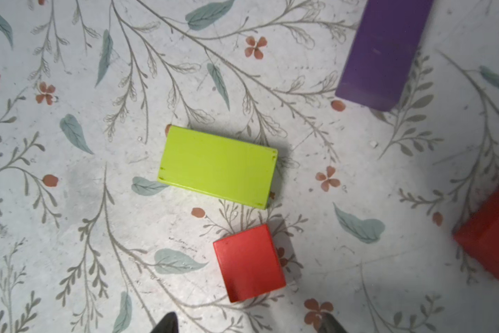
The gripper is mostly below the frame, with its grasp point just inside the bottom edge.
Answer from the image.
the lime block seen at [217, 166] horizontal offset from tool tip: left: 2 cm
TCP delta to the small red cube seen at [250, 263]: left: 0 cm, up: 1 cm and forward: 3 cm
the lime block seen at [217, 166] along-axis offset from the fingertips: 5 cm
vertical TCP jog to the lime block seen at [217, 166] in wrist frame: up: 5 cm
